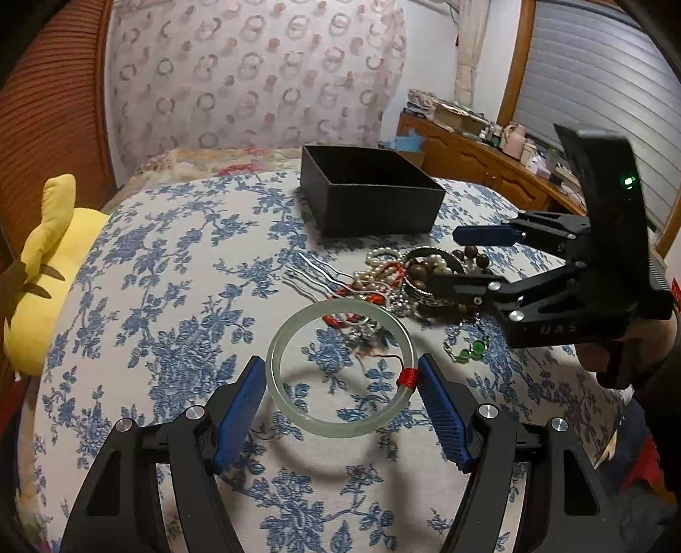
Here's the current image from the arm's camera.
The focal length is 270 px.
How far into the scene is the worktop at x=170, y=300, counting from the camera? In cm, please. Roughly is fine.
Approximately 17 centimetres.
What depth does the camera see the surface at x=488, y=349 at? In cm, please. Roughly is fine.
18 centimetres, roughly.
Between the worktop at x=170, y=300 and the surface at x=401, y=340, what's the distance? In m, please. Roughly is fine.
Somewhere around 0.17 metres.
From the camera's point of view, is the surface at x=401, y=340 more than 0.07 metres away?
yep
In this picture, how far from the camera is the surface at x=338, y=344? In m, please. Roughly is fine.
The surface at x=338, y=344 sits about 0.17 metres away.
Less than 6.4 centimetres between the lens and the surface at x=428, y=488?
nope
